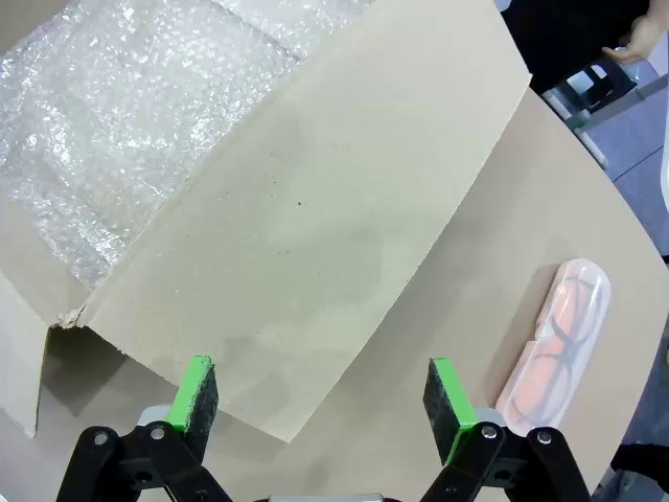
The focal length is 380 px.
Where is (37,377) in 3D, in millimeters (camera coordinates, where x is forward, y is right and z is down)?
(130, -139, 55)

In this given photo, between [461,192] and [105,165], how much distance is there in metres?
0.231

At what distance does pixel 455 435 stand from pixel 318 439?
0.545 feet

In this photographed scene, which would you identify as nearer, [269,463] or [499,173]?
[269,463]

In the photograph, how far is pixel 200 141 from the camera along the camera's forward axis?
22.6cm

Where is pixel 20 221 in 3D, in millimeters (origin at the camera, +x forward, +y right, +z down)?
(167, -187, -22)

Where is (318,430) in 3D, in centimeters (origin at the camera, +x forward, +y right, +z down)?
(23.8, -1.2, 11.7)

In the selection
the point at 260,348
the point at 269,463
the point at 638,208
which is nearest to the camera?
the point at 260,348

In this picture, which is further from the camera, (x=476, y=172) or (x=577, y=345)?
(x=577, y=345)

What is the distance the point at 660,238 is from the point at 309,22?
2.295 meters

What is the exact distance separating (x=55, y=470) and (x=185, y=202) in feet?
0.791

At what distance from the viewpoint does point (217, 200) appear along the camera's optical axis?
150 millimetres

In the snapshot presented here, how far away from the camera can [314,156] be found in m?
0.169

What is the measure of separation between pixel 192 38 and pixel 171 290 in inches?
7.72

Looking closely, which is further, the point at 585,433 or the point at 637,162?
the point at 637,162

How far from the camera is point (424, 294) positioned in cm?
26.1

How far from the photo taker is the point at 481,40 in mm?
216

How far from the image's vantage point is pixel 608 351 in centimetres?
30.2

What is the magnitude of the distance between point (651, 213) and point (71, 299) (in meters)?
2.381

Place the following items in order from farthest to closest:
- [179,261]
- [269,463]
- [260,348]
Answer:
1. [269,463]
2. [260,348]
3. [179,261]

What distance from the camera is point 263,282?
168 millimetres

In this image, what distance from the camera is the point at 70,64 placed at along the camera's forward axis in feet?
0.673

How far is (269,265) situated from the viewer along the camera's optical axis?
0.551 ft
